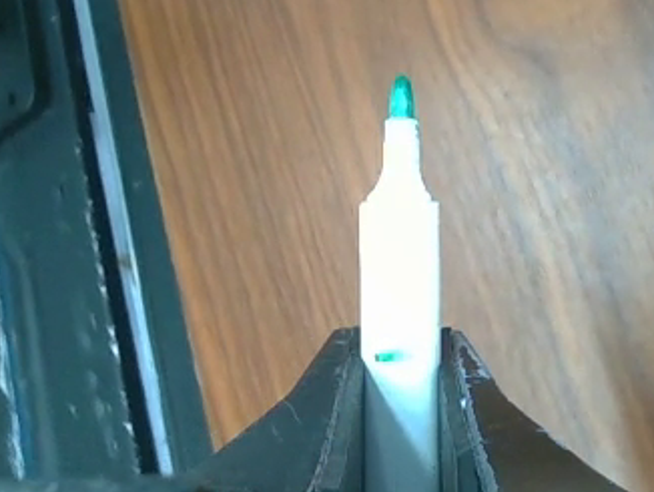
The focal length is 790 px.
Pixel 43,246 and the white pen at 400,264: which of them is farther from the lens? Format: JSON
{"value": "pixel 43,246"}
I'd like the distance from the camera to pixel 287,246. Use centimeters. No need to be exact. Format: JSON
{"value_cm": 28}
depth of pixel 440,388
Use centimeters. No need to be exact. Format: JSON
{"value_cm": 12}
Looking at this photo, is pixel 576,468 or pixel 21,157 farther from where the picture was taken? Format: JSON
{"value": "pixel 21,157"}
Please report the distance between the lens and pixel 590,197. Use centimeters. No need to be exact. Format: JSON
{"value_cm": 22}
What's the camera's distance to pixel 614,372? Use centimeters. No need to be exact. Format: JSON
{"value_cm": 21}
